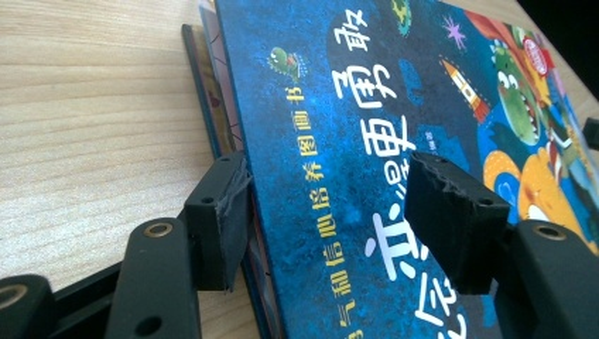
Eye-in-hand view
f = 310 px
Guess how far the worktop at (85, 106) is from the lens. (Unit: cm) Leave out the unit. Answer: 11.1
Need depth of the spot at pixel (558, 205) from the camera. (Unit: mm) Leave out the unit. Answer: 197
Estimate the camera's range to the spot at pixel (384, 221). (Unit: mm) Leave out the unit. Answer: 102
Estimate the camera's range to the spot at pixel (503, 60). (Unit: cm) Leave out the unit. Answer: 21.6
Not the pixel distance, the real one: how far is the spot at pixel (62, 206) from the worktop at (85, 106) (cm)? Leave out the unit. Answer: 3.9
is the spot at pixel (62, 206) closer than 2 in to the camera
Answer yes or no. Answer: No.
